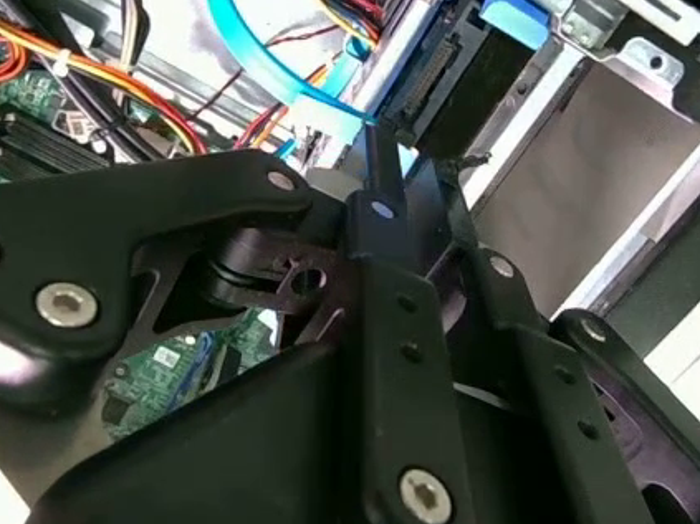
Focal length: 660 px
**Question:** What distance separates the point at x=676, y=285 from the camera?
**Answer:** 173 millimetres

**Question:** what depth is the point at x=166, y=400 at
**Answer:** 404 millimetres

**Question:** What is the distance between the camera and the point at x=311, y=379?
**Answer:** 82 millimetres

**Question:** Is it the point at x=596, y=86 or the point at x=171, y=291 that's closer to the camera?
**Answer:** the point at x=171, y=291

